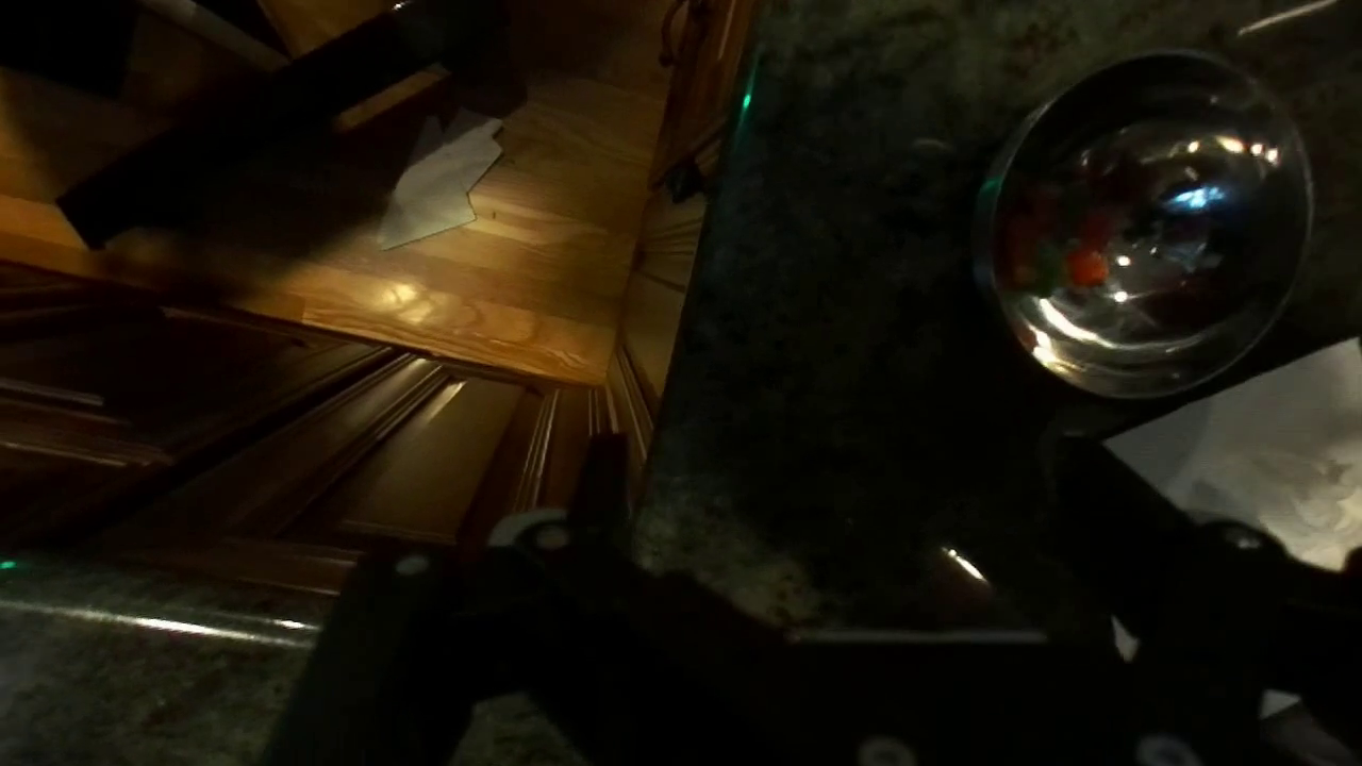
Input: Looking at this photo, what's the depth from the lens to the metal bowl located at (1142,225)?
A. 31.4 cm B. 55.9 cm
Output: A. 31.4 cm
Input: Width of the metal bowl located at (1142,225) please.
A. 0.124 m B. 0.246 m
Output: A. 0.124 m
